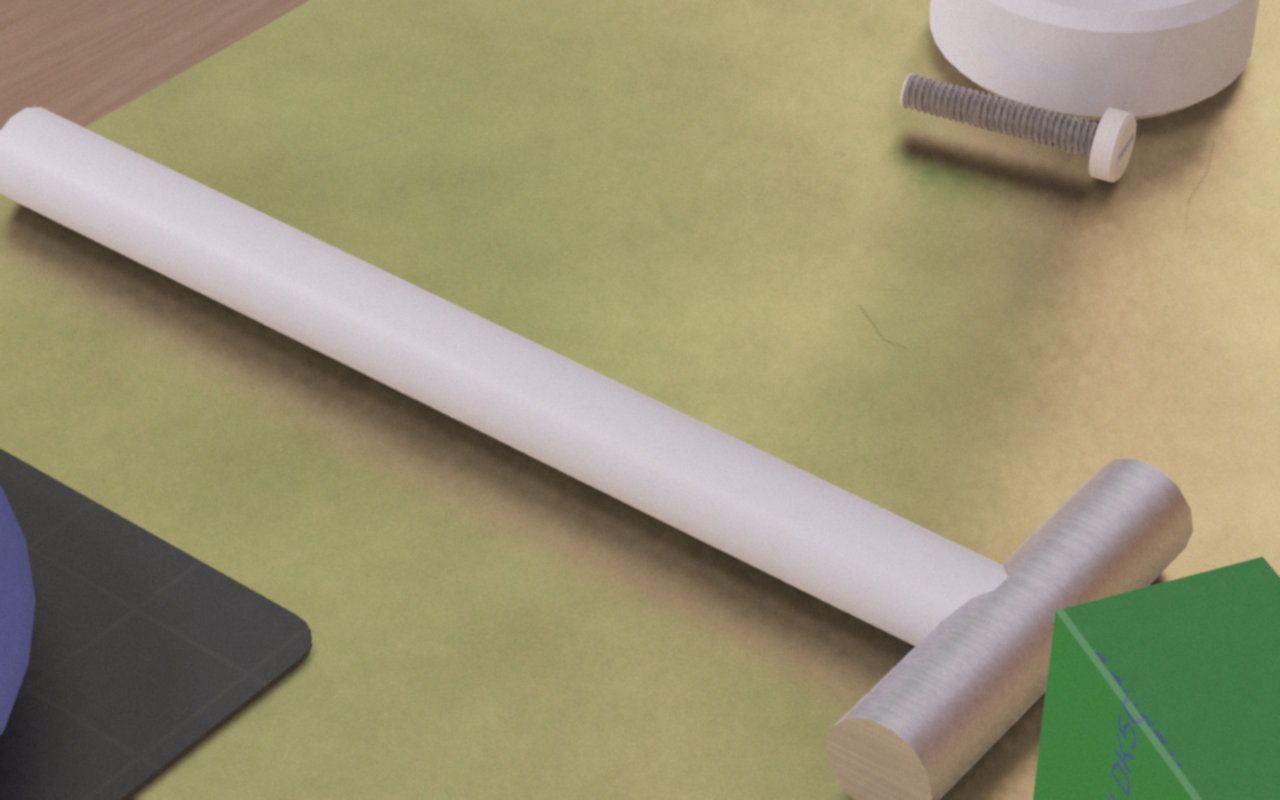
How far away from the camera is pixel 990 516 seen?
87.7cm

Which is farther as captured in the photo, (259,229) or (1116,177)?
(1116,177)

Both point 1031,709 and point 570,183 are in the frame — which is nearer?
point 1031,709

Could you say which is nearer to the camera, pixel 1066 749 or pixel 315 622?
pixel 1066 749

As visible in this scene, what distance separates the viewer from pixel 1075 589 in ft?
2.69

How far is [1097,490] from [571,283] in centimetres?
16.6

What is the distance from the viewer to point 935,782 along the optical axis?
78.3cm

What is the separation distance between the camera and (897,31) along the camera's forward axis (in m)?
1.04

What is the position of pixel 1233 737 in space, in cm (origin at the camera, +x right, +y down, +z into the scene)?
(9.0, 5.1, 56.3)

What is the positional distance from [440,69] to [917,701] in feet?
0.99

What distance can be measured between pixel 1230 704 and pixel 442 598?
1.024 ft

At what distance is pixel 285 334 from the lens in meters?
0.92

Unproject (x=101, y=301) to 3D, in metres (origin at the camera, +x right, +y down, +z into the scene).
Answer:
(-0.136, -0.025, 0.936)

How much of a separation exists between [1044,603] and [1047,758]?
0.21 meters

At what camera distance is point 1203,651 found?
0.58 metres

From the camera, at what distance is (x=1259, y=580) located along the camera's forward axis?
592 millimetres

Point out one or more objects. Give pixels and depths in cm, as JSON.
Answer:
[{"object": "bolt", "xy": [1029, 123], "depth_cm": 98.7}]

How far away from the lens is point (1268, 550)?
86.9 cm
